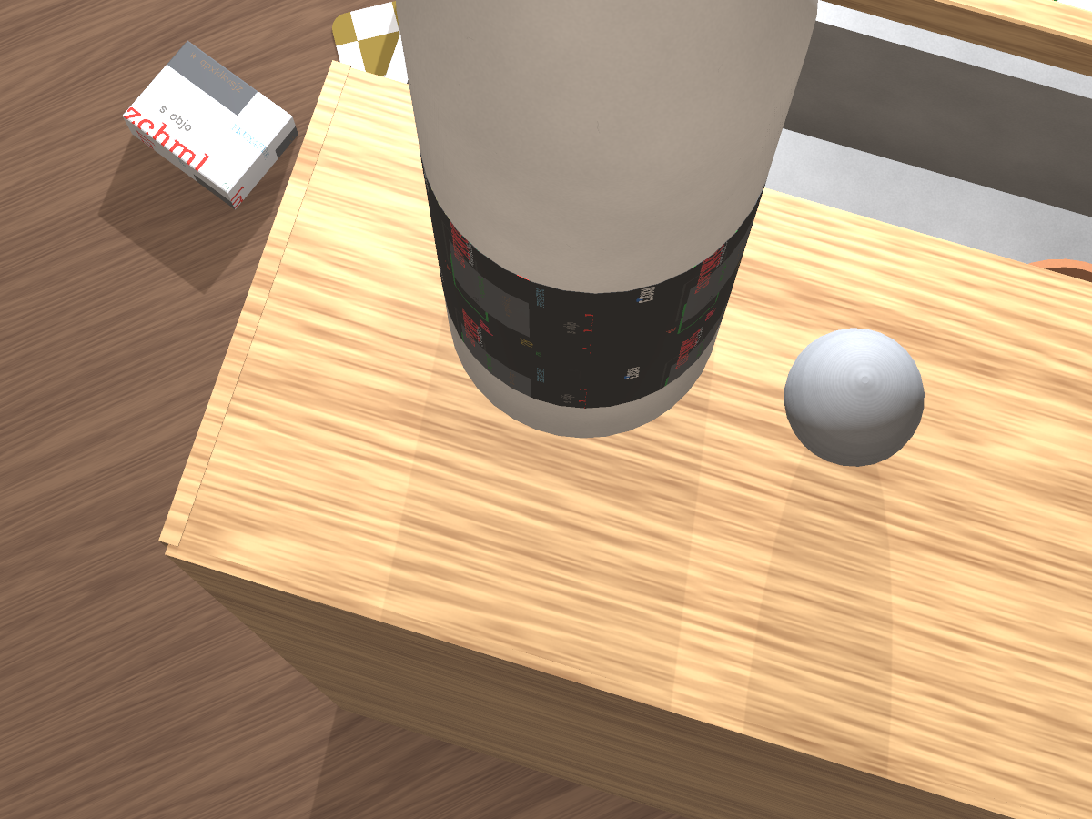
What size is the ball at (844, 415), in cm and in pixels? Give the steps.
True size ≈ 4.2 cm
Opposite edges: (823, 459), (885, 335)
Size in pixels = √((885 - 823)² + (459 - 335)²) = 139 px
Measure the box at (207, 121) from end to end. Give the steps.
True size ≈ 9.0 cm
Opposite edges: (152, 81), (269, 167)
Size in pixels = √((269 - 152)² + (167 - 81)²) = 145 px
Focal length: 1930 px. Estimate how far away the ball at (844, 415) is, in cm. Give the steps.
Depth = focal length · true size / size in pixels = 1930 · 4.2 / 139 = 58.3 cm
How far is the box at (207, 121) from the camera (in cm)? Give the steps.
Depth = focal length · true size / size in pixels = 1930 · 9.0 / 145 = 119.8 cm
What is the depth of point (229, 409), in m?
0.62
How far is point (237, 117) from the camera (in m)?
1.19
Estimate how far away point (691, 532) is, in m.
0.61
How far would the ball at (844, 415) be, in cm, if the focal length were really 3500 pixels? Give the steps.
Depth = focal length · true size / size in pixels = 3500 · 4.2 / 139 = 105.8 cm
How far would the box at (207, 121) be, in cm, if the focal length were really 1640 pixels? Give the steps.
Depth = focal length · true size / size in pixels = 1640 · 9.0 / 145 = 101.8 cm
